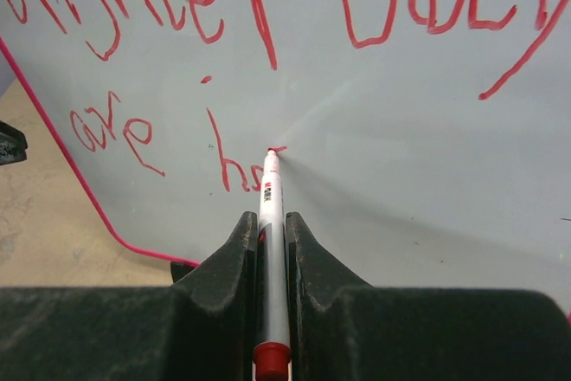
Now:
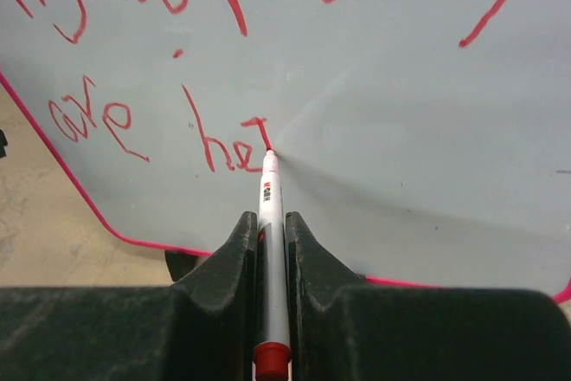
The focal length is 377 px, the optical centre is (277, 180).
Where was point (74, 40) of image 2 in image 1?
[105, 57]
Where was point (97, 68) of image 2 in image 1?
[124, 85]
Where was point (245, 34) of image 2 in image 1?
[275, 68]
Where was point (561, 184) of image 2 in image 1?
[565, 230]
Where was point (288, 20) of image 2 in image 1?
[318, 59]
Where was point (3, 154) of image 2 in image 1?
[24, 157]
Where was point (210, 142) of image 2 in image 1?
[228, 164]
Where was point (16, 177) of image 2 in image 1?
[22, 176]
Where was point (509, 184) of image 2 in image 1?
[515, 226]
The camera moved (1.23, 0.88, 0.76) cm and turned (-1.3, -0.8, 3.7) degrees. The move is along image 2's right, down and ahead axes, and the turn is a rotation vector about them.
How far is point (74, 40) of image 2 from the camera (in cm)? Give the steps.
Match in image 1: (105, 57)
Lens distortion: small
Corrected for the turn = (105, 57) rotated by (1.3, 0.8, -3.7) degrees = (102, 60)
Disparity in x = 102 − 74 = 28 px
Pixels from centre = 102 − 277 = -175 px
Depth = (focal length × move right − pixels from centre × move ahead) / disparity = (377 × 1.23 − (-175) × 0.76) / 28 = (463.71 − (-133)) / 28 = 596.71 / 28 = 21.3 cm
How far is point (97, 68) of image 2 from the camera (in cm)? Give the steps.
Match in image 1: (124, 85)
Lens distortion: small
Corrected for the turn = (124, 85) rotated by (1.3, 0.8, -3.7) degrees = (123, 86)
Disparity in x = 123 − 97 = 26 px
Pixels from centre = 123 − 277 = -154 px
Depth = (focal length × move right − pixels from centre × move ahead) / disparity = (377 × 1.23 − (-154) × 0.76) / 26 = (463.71 − (-117.04)) / 26 = 580.75 / 26 = 22.3 cm
